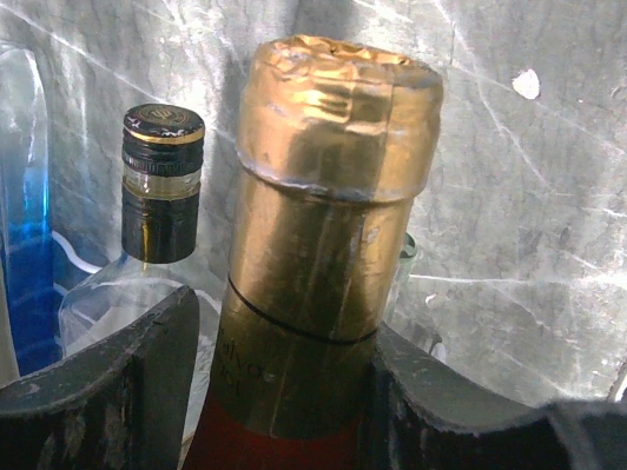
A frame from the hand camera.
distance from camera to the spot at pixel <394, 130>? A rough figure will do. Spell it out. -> Eight centimetres
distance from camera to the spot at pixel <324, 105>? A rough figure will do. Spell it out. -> Eight centimetres
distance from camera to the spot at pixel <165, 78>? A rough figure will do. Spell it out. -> Twenty-two centimetres
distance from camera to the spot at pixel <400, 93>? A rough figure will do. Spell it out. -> Eight centimetres
